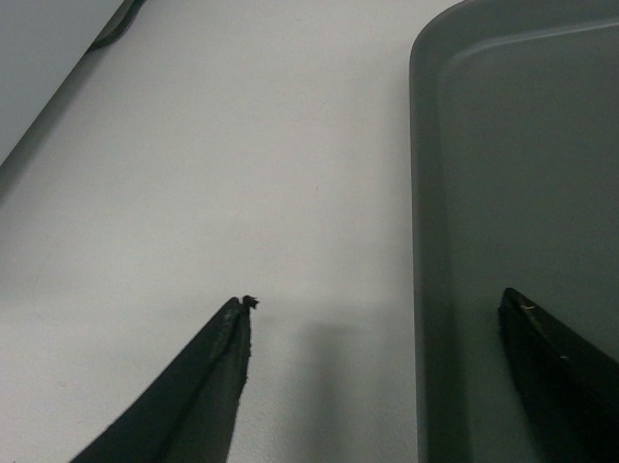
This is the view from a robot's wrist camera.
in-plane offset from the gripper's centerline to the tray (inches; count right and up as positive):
(2.6, 1.2)
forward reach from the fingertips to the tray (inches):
3.1
